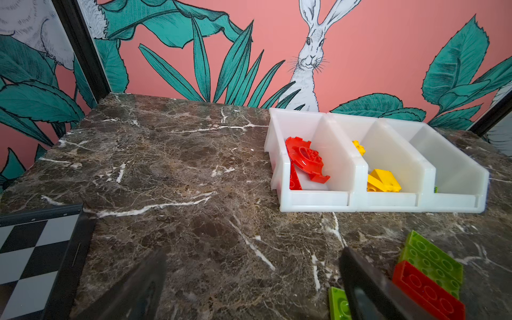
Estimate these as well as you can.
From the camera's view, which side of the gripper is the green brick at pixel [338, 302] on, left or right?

Right

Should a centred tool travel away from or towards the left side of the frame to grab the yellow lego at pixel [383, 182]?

Away from

